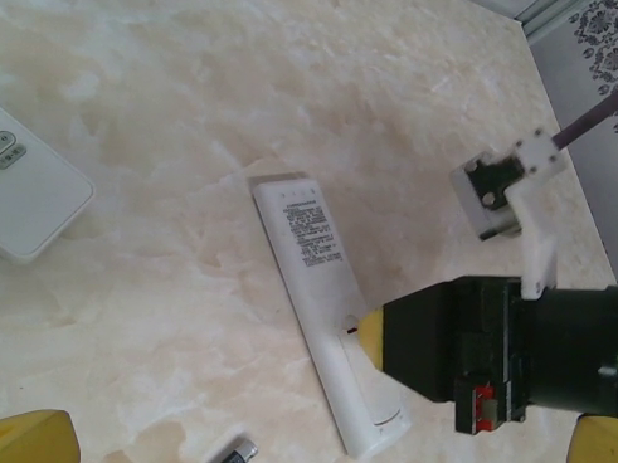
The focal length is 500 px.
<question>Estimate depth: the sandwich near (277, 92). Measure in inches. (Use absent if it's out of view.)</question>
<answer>absent</answer>
